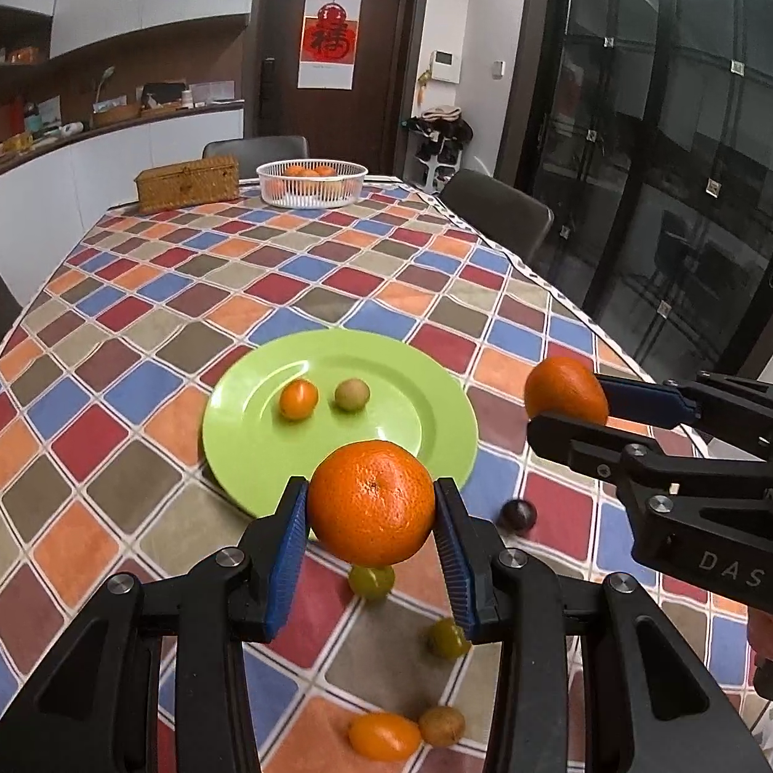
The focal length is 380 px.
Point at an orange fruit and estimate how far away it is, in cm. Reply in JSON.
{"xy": [369, 496], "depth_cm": 9.6}
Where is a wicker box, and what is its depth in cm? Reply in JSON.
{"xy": [178, 185], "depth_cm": 69.8}
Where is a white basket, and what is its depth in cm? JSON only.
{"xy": [280, 191], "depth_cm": 74.4}
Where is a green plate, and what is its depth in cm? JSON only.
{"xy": [417, 407], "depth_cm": 32.6}
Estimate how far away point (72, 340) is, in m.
0.36
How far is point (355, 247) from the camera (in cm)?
59.2
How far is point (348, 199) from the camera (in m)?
0.79
